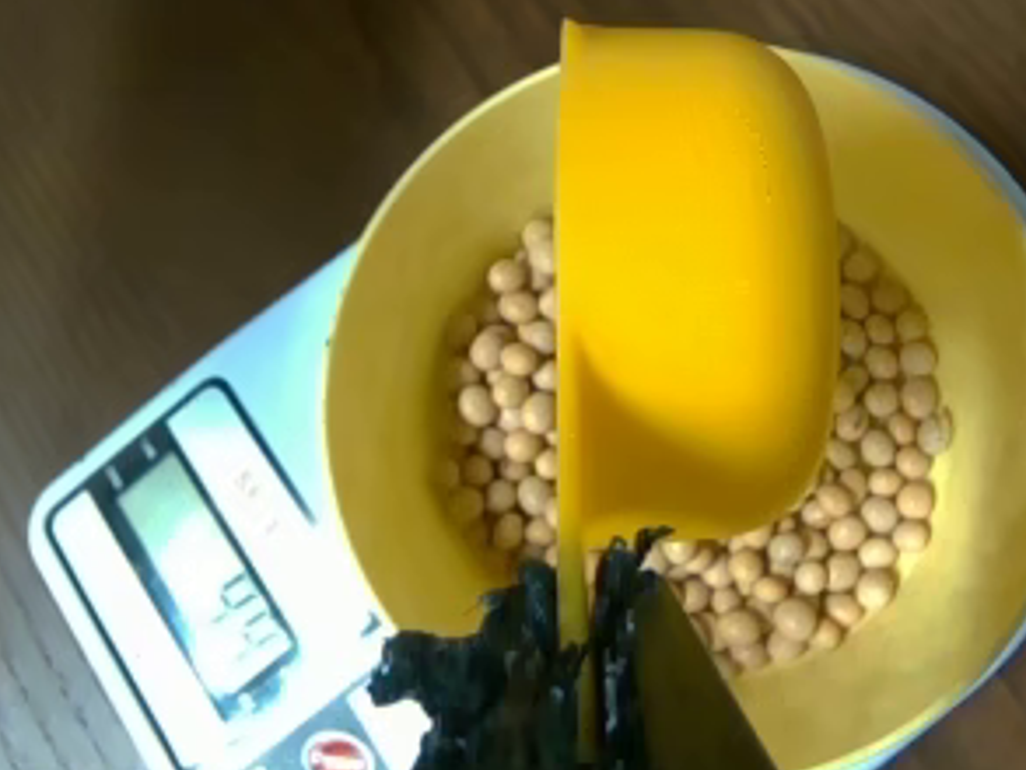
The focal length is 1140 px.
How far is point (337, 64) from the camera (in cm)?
30.2
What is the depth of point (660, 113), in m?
0.119
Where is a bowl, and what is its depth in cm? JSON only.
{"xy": [929, 201], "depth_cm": 19.4}
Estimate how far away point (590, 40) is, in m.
0.128
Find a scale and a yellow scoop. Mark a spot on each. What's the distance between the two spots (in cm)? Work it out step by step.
Scale: at (190, 554), depth ≈ 25.2 cm
Yellow scoop: at (688, 173), depth ≈ 11.6 cm
Difference in the image plane ≈ 11.9 cm
Depth difference = 25.2 - 11.6 = 13.6 cm
Total distance = √(difference in the image plane² + depth difference²) = √(11.9² + 13.6²) = 18.1 cm
